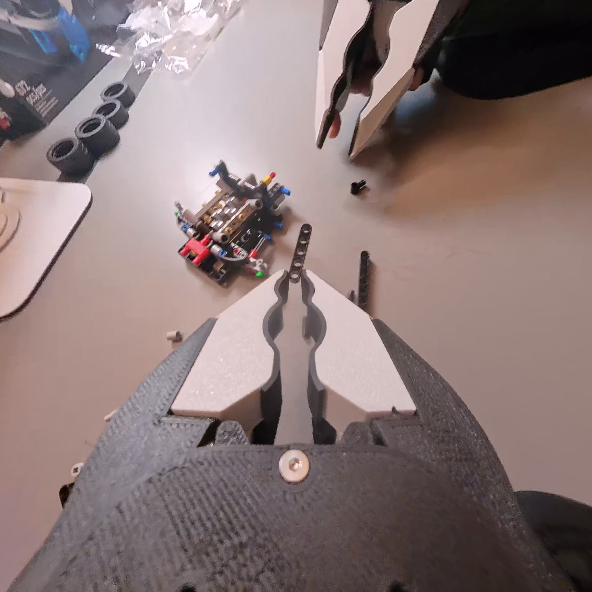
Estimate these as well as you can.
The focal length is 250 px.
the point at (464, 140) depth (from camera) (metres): 0.237
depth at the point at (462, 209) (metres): 0.210
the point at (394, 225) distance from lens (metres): 0.215
